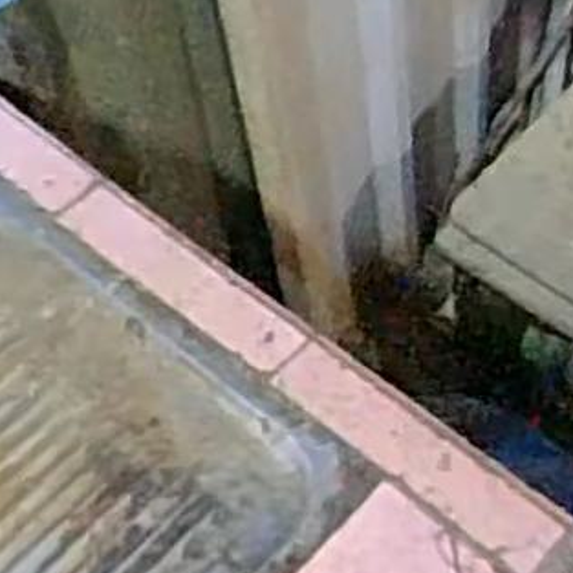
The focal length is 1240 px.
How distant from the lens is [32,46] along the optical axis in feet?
3.375

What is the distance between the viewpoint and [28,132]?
3.018 ft

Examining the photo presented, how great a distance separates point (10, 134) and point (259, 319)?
0.251 m

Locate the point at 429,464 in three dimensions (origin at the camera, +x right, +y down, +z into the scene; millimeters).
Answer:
(84, 104, 734)

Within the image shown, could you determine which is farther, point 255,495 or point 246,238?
point 246,238

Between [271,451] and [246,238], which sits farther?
[246,238]

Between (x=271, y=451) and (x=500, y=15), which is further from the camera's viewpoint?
(x=500, y=15)

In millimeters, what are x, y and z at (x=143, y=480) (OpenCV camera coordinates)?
(-84, 115, 758)

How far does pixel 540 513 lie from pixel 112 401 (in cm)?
26.9

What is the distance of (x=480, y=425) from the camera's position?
4.820ft

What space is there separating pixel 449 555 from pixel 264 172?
2.269 ft

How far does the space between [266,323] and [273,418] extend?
0.065m

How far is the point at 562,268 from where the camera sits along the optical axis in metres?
1.272

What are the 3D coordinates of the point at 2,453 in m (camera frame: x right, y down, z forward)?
(-0.170, 0.100, 0.781)

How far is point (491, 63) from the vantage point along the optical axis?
1542 millimetres

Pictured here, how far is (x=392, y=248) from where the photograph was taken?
1501 millimetres

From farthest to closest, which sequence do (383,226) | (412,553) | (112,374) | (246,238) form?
(383,226) → (246,238) → (112,374) → (412,553)

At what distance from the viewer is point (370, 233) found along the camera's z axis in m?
1.476

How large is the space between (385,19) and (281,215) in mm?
245

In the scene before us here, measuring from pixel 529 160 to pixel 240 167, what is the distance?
32.1 centimetres

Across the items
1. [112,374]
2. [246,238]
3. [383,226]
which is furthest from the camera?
[383,226]

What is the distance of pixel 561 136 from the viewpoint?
1376mm

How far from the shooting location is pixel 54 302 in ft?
2.727
